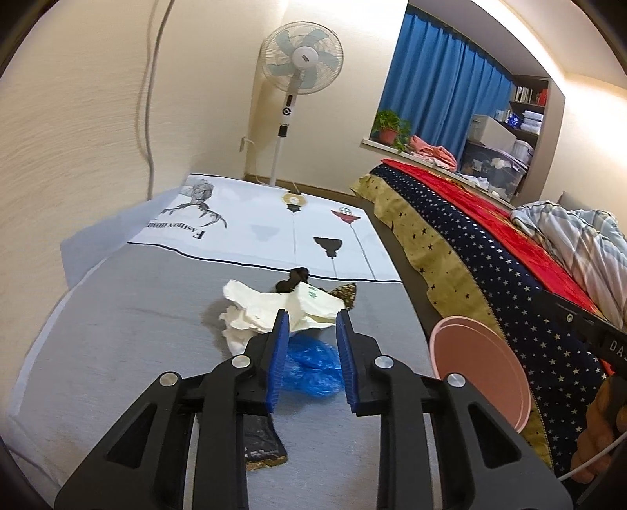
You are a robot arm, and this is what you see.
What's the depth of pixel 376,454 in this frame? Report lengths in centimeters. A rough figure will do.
16 centimeters.
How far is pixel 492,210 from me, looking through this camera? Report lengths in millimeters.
875 millimeters.
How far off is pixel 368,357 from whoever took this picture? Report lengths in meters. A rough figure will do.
0.09 meters.
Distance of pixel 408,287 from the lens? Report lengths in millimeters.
740 millimeters.
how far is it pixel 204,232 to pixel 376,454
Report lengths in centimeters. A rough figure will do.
41 centimeters.
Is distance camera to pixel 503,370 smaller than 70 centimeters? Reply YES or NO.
YES.
